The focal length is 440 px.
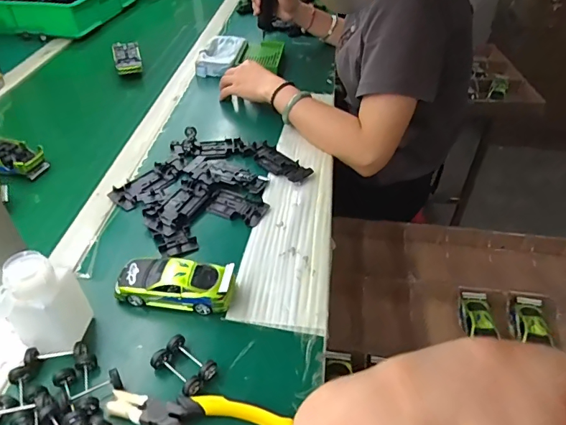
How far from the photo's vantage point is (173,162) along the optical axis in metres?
0.67

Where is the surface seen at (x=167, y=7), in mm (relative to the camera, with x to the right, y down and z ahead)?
(-360, -641, 1372)

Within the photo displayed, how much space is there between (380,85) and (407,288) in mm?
342

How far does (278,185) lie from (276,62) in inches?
15.79

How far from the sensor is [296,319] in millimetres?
477

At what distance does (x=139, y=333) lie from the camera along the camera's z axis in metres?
0.47

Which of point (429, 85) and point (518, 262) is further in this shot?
point (518, 262)

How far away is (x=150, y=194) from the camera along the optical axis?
0.61m

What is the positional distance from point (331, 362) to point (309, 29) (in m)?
0.74

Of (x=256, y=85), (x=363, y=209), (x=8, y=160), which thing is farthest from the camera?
(x=363, y=209)

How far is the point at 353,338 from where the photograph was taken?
0.73 meters

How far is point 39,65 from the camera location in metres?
0.93

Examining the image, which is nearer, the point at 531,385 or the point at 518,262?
the point at 531,385

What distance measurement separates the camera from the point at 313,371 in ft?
1.43

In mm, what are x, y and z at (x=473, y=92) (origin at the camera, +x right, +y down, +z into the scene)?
(571, -360, 1314)

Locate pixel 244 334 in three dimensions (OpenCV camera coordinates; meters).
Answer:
(-0.041, 0.130, 0.465)

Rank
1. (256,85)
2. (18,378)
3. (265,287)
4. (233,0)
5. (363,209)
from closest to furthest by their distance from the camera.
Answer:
1. (18,378)
2. (265,287)
3. (256,85)
4. (363,209)
5. (233,0)

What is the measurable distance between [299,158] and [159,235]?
25.1 cm

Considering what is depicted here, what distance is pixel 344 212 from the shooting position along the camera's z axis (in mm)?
1080

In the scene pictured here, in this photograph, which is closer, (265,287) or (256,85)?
(265,287)

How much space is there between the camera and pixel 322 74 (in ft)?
3.04

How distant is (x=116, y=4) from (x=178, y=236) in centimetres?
86.4

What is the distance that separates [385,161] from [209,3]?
1385 millimetres
